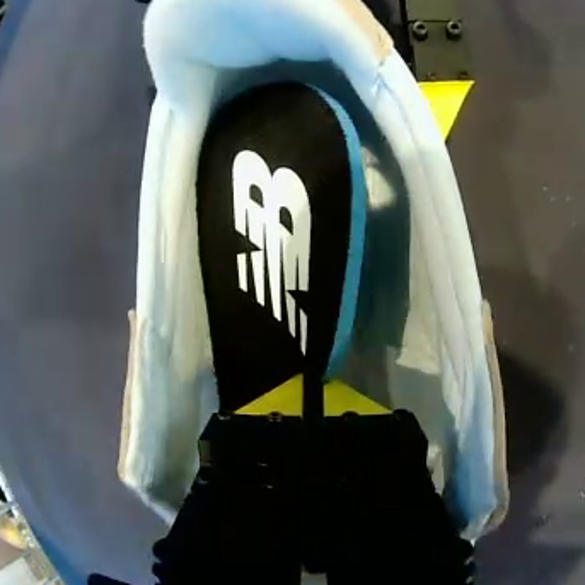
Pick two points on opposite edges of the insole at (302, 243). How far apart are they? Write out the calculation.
True span ≈ 4.9 cm
Edges: (200, 249), (362, 240)
Span in the image = sqrt((362 - 200)^2 + (249 - 240)^2) = 162 px
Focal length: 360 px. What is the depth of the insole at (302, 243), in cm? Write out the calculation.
Distance from the camera = focal length * true span / span in the image = 360 * 4.9 / 162 = 10.9 cm
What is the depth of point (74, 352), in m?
0.19
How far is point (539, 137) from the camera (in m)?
0.14
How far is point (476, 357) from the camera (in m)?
0.07
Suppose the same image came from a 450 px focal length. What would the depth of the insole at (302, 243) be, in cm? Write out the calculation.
Distance from the camera = focal length * true span / span in the image = 450 * 4.9 / 162 = 13.6 cm
